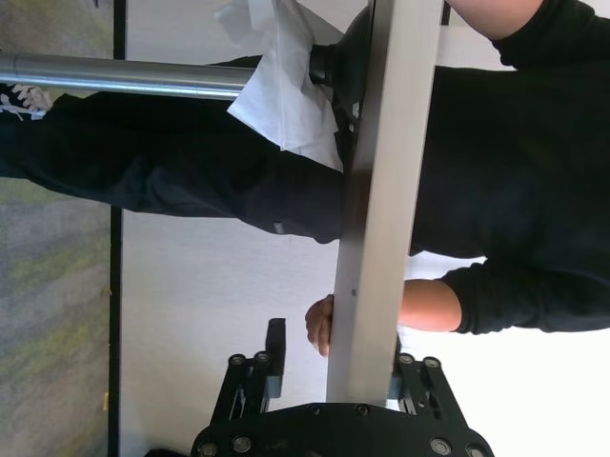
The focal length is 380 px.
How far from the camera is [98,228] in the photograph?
125.1 cm

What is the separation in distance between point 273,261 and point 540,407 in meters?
1.002

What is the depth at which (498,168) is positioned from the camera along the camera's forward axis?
52.1 centimetres

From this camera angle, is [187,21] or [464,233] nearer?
[464,233]

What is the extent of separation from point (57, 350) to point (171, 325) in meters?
0.348

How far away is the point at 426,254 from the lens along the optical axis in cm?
119.0

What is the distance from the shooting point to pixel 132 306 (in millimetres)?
1356

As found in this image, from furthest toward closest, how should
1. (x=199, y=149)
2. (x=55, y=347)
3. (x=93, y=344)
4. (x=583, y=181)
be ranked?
(x=93, y=344) → (x=55, y=347) → (x=199, y=149) → (x=583, y=181)

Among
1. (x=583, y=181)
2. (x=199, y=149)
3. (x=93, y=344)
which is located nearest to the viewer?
(x=583, y=181)

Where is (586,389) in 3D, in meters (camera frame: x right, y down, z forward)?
(0.903, 0.511, 1.194)

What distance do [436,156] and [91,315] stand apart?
1.216 meters

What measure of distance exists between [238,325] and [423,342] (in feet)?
2.058

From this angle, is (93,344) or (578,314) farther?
(93,344)

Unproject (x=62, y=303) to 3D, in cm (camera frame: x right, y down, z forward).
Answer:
(-72.5, 21.7, 111.3)

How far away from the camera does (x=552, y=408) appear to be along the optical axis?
1.216 meters

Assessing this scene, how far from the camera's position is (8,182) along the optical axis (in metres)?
0.892

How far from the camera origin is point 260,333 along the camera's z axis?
1.298 meters

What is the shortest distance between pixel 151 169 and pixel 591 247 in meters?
0.660

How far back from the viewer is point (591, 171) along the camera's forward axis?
1.619 ft

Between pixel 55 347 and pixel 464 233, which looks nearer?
pixel 464 233

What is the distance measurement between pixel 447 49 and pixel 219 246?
939 millimetres

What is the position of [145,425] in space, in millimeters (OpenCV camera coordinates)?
(-607, 741, 1417)

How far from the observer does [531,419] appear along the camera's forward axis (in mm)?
1230
